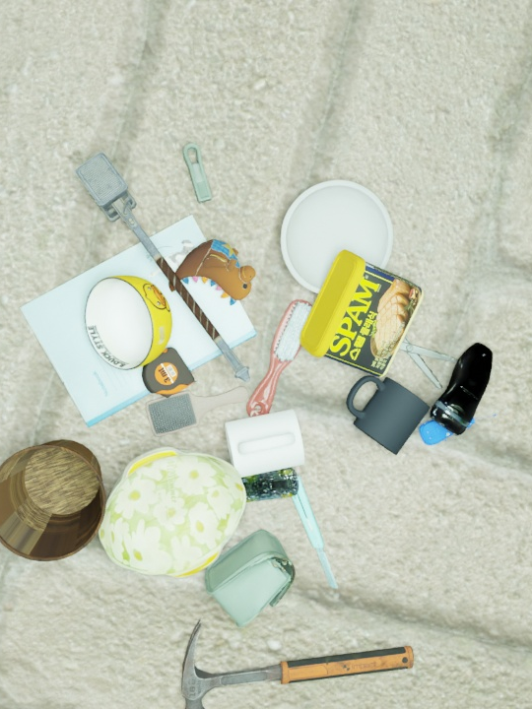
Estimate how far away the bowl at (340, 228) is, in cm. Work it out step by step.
Edges: (280, 235), (393, 235)
True span across the view ≈ 14.8 cm
Span in the image = 393 − 280 = 113 px
Focal length ≈ 900 px
Distance = focal length × true span / span in the image = 900 × 14.8 / 113 = 117.9 cm
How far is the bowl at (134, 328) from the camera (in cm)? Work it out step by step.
Edges: (128, 275), (128, 369)
True span across the view ≈ 11.8 cm
Span in the image = 369 − 275 = 94 px
Distance = focal length × true span / span in the image = 900 × 11.8 / 94 = 113.0 cm
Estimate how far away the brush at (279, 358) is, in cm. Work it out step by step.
Edges: (303, 299), (258, 415)
True span across the view ≈ 16.4 cm
Span in the image = √((303 − 258)² + (415 − 299)²) = 124 px
Distance = focal length × true span / span in the image = 900 × 16.4 / 124 = 119.0 cm
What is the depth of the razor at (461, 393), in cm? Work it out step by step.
Edges: (487, 346), (445, 427)
True span across the view ≈ 12.1 cm
Span in the image = √((487 − 445)² + (427 − 346)²) = 91 px
Distance = focal length × true span / span in the image = 900 × 12.1 / 91 = 119.7 cm
